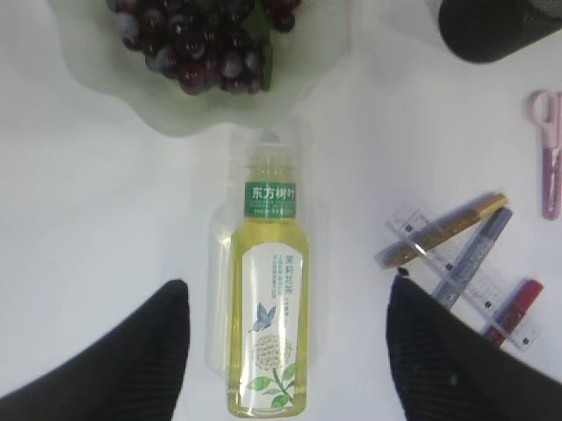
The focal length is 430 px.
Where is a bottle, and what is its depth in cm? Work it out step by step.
Position in the image: (268, 322)
Opposite edges: (230, 277), (307, 278)
Size in the image = sqrt((307 - 230)^2 + (278 - 277)^2) = 77 px
Actual size: about 5.7 cm
Distance = focal length * actual size / size in the image = 430 * 5.7 / 77 = 31.8 cm
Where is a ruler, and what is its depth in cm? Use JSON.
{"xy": [483, 293], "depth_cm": 39.1}
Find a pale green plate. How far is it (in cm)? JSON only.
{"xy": [100, 63], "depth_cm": 32.0}
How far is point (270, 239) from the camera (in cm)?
31.2
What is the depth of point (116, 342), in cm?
8.6
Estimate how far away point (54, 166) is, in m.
0.347
